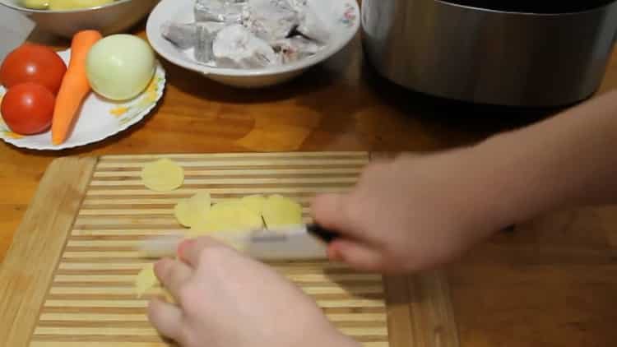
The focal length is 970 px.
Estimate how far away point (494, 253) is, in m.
0.94
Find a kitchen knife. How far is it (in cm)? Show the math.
Pixel: (257, 243)
Endpoints: (138, 248), (337, 235)
Size in the image = √((337 − 138)² + (248 − 235)²) = 199 px
Actual size ≈ 18.6 cm
Depth = focal length × actual size / size in the image = 970 × 18.6 / 199 = 90.7 cm
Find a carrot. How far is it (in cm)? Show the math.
Pixel: (72, 85)
Endpoints: (57, 144), (88, 30)
Size in the image = √((88 − 57)² + (144 − 30)²) = 118 px
Actual size ≈ 13.6 cm
Depth = focal length × actual size / size in the image = 970 × 13.6 / 118 = 111.8 cm
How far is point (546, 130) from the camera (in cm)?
77.5
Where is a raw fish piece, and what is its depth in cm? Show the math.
Pixel: (242, 49)
Endpoints: (214, 42), (279, 59)
Size in the image = √((279 − 214)² + (59 − 42)²) = 67 px
Actual size ≈ 7.7 cm
Depth = focal length × actual size / size in the image = 970 × 7.7 / 67 = 111.5 cm
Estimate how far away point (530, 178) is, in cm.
76.5
